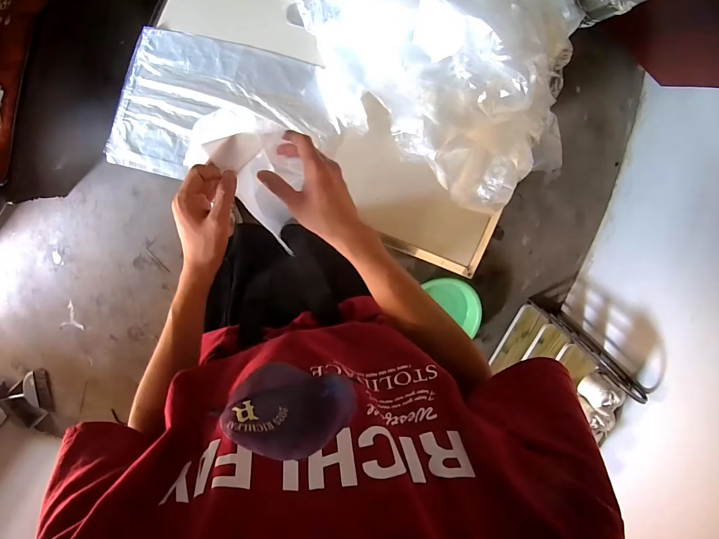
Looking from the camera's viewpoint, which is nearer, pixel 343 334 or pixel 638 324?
pixel 343 334

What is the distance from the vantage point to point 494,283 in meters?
1.516

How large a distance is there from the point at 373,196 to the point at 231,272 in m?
0.315

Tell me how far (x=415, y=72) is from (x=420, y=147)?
0.138 m

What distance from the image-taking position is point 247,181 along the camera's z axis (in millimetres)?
485

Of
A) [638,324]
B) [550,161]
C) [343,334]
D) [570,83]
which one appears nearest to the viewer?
[343,334]

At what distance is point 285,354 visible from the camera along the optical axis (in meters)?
0.345

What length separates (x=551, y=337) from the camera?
135.1cm

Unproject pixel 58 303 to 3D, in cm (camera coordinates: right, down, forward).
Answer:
(-123.4, 12.7, 120.8)

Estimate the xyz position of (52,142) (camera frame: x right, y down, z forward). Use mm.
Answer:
(-1000, -451, 908)

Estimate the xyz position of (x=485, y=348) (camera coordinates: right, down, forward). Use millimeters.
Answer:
(543, 327, 1540)

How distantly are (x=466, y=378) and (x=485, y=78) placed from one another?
465 millimetres

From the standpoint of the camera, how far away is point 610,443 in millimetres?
957

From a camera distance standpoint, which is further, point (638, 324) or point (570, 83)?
point (570, 83)

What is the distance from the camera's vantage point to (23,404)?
1233 mm

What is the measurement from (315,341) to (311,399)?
0.277 feet

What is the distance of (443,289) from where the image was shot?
146.3cm

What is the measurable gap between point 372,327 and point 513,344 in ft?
4.297

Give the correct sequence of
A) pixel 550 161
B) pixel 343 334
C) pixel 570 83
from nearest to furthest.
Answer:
pixel 343 334 → pixel 550 161 → pixel 570 83

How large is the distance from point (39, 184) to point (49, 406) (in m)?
1.094

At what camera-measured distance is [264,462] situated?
0.233 meters

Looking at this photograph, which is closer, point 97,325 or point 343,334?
point 343,334

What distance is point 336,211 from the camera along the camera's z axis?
42.3 cm
